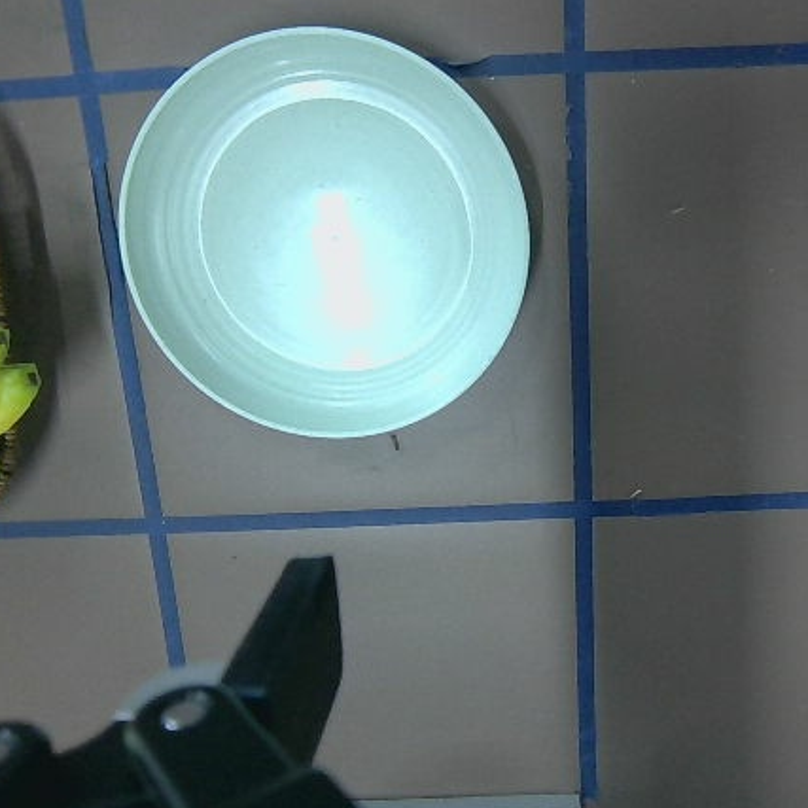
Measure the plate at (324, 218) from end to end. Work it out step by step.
True size ≈ 19.7 cm
Endpoints: (324, 29), (324, 436)
Apparent size = 436 - 29 = 407 px
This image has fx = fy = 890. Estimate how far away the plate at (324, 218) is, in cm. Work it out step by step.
Distance from the camera = focal length × true size / apparent size = 890 × 19.7 / 407 = 43.1 cm
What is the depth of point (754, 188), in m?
0.45
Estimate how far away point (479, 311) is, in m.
0.45
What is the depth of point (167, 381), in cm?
46.9
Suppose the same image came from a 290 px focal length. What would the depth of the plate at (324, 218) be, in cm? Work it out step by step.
Distance from the camera = focal length × true size / apparent size = 290 × 19.7 / 407 = 14.0 cm
